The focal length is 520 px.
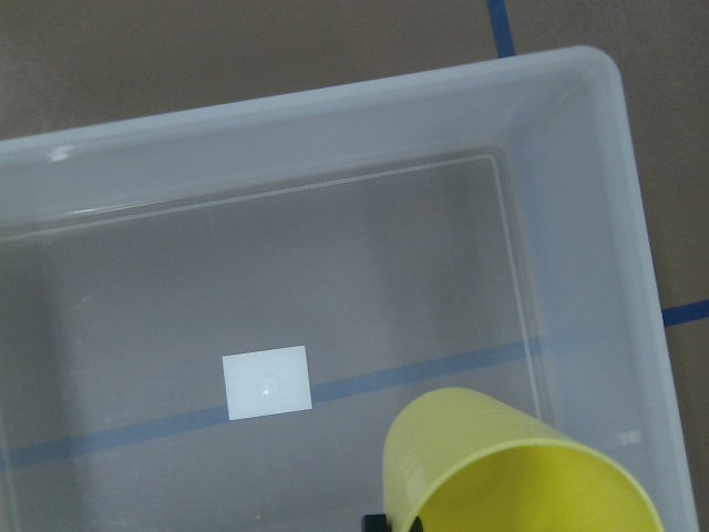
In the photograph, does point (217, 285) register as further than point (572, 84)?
Yes

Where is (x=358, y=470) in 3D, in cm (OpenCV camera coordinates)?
(0.2, 11.0, 28.2)

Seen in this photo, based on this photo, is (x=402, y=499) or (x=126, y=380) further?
(x=126, y=380)

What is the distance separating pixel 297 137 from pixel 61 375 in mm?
183

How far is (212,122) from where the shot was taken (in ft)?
0.608

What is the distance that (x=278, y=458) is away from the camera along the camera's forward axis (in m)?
0.280

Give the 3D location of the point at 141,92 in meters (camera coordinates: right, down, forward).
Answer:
(-0.117, -0.096, 0.281)

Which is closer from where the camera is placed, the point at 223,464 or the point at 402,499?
the point at 402,499

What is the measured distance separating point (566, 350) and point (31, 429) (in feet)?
0.935

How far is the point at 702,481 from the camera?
0.953 feet

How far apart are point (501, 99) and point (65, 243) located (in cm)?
23.3

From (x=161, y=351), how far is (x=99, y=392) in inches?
1.55

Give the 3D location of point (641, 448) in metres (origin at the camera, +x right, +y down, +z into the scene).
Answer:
(0.116, 0.073, 0.208)

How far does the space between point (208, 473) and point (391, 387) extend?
0.109 metres

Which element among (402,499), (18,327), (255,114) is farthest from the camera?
(18,327)

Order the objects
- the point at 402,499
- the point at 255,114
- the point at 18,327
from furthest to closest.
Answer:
1. the point at 18,327
2. the point at 255,114
3. the point at 402,499

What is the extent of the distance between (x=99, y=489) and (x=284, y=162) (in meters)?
0.201

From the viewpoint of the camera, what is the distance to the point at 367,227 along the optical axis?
28.4 centimetres

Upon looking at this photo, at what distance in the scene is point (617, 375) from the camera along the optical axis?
217 millimetres

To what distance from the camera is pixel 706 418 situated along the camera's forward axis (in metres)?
0.291

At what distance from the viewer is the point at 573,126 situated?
216 millimetres

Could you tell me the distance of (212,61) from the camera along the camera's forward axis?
283 mm

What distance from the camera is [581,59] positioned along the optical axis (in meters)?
0.190
